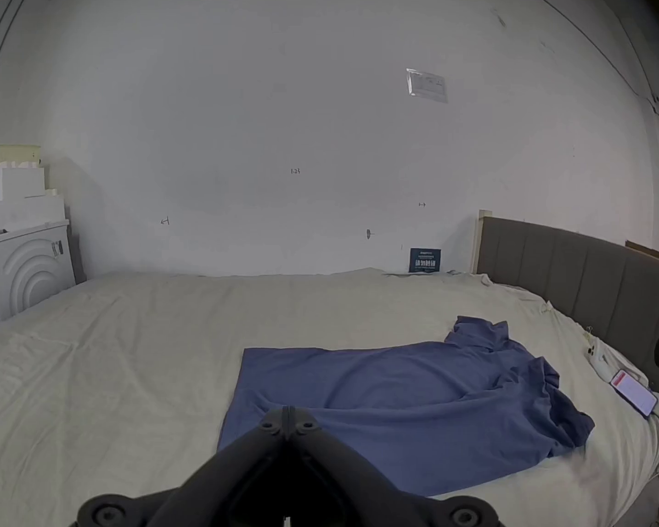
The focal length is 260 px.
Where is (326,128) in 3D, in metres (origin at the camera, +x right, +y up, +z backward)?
(0.006, 0.618, -1.105)

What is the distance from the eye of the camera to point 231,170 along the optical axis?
1088 mm

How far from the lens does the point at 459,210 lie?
1.262 meters

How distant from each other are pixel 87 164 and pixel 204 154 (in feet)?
2.412

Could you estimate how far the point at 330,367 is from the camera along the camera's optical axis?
0.449 metres

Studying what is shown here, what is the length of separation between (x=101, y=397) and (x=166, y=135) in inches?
46.84

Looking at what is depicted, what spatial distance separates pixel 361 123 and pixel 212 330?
1.081m

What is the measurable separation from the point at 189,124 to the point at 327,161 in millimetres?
673

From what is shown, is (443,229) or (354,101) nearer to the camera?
(354,101)

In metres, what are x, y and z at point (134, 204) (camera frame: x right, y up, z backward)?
(-0.958, 0.333, -1.045)

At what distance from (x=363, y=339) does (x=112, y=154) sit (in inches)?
57.61

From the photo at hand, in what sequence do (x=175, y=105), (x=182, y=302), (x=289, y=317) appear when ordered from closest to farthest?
(x=289, y=317), (x=182, y=302), (x=175, y=105)

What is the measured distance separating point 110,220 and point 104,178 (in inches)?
9.37

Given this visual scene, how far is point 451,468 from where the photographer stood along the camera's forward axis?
0.798 feet

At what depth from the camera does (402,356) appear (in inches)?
19.45

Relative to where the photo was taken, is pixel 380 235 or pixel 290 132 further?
pixel 380 235

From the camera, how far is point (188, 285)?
0.901 metres

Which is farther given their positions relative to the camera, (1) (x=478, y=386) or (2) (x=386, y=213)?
(2) (x=386, y=213)

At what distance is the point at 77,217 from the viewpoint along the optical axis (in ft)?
3.252

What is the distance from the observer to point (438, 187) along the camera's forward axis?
1225 mm

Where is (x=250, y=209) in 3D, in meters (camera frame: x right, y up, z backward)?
(-0.354, 0.255, -1.136)

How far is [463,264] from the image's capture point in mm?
1323

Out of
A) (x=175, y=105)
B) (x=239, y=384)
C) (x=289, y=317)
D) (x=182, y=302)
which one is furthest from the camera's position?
(x=175, y=105)
